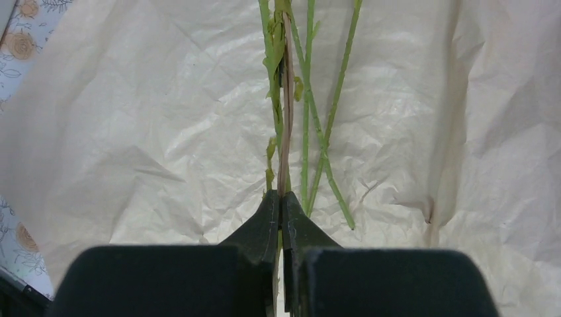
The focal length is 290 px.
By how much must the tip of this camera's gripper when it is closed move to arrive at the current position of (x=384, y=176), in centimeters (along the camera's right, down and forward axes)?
(8.7, -0.6, 9.3)

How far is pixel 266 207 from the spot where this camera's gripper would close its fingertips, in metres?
0.035

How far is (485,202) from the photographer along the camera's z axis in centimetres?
17.6

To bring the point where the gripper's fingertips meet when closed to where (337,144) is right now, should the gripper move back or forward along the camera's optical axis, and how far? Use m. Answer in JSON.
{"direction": "forward", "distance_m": 0.103}

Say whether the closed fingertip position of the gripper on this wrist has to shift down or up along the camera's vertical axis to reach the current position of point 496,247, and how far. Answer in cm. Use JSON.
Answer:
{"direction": "down", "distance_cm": 3.4}

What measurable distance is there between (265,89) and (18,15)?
10.62 inches

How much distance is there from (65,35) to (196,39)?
139mm

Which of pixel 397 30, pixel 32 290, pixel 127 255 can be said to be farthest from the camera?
pixel 32 290

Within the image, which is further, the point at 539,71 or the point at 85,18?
the point at 85,18

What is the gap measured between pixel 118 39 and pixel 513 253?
14.12 inches

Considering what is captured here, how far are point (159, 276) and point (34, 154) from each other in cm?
36.2

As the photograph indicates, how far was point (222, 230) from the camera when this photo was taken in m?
0.270

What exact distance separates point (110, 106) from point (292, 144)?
185mm

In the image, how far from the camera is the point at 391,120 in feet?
0.800

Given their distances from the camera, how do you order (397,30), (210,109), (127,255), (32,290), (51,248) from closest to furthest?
(127,255) < (397,30) < (210,109) < (51,248) < (32,290)

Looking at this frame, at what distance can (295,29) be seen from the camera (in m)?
0.248

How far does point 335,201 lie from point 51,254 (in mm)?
290

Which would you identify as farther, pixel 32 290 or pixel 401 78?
pixel 32 290

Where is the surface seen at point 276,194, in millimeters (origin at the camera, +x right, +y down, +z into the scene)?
(-3, 15, 135)

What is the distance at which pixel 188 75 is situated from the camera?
26.9 centimetres

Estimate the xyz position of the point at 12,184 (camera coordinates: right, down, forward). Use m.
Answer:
(-0.291, 0.025, 0.304)

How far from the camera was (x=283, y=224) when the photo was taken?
0.101 meters

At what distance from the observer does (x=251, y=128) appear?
0.264 meters

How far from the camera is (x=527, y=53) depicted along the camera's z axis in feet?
0.632

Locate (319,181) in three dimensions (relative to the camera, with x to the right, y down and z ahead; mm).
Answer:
(33, 18, 259)

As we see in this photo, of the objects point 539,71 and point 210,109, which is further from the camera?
point 210,109

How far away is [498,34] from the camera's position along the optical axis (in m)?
0.198
